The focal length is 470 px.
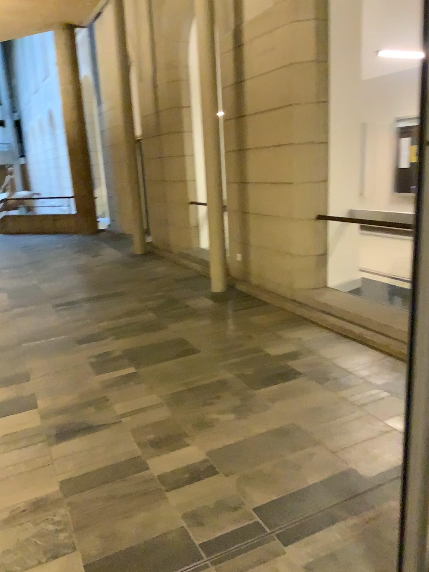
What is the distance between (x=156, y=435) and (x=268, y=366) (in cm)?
117

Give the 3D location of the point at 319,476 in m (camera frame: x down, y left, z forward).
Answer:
(0.98, -0.53, 2.36)

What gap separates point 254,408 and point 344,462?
28.6 inches

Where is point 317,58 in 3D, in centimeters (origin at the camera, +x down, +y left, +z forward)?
(-220, -103, 472)

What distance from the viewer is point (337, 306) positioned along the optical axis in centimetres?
466

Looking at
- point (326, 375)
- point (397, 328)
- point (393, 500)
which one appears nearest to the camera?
point (393, 500)

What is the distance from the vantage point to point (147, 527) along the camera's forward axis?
6.86 feet

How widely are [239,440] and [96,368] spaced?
1.51 m

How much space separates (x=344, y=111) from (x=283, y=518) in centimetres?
416

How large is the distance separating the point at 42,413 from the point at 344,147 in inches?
152

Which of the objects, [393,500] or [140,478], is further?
[140,478]

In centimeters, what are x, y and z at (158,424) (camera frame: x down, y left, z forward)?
(89, 34, 291)

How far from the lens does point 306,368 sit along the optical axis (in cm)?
358

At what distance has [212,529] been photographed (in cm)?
206

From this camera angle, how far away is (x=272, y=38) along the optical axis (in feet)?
15.8

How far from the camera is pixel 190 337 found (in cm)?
430

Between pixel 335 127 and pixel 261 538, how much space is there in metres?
4.05

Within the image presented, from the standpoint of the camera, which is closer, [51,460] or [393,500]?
[393,500]

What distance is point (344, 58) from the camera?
16.1 ft

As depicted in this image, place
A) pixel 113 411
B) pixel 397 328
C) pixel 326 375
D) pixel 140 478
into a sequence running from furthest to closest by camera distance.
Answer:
pixel 397 328 → pixel 326 375 → pixel 113 411 → pixel 140 478

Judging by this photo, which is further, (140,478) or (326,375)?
(326,375)

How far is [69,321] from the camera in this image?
486cm

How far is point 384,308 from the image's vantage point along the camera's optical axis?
453cm
